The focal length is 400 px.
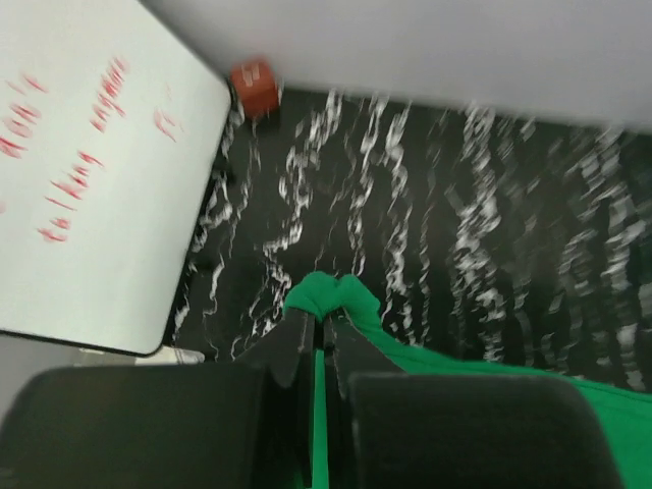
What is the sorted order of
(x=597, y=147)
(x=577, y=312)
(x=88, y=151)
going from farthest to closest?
1. (x=597, y=147)
2. (x=577, y=312)
3. (x=88, y=151)

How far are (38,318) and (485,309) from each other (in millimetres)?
526

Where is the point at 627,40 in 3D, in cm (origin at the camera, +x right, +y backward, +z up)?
(38.0, -49.9, 26.4)

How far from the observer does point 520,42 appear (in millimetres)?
521

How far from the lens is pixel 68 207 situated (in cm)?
41.0

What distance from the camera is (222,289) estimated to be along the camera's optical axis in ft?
1.792

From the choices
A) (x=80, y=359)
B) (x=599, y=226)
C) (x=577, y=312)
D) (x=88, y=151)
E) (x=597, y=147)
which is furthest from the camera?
(x=597, y=147)

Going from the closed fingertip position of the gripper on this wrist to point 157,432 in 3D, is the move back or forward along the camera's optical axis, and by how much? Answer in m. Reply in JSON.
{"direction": "back", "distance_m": 0.116}

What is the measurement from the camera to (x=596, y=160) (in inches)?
24.70

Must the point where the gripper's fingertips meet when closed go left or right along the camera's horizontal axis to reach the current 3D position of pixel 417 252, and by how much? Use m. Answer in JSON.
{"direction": "right", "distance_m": 0.130}

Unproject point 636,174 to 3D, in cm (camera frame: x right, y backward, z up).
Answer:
(48.8, -62.1, 11.6)

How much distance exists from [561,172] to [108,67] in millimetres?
647

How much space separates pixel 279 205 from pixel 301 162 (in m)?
0.079

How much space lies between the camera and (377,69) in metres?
0.603

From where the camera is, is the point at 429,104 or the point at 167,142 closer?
the point at 167,142

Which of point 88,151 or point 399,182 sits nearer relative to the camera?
point 88,151

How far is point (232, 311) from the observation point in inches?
21.15

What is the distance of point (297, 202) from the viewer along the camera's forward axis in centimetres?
59.1

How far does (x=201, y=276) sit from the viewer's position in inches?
21.74

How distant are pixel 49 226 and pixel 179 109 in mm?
232

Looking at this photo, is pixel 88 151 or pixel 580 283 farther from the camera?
pixel 580 283

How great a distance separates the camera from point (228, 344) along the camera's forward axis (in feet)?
1.716

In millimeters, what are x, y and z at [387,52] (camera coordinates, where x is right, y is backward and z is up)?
(86, -568, 282)

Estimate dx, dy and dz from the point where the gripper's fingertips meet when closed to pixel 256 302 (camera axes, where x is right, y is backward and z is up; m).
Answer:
(-0.095, -0.393, -0.054)

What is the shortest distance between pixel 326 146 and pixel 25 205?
1.303 feet

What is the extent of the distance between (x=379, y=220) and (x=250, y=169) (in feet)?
0.693

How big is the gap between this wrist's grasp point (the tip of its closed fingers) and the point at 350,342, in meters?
0.052
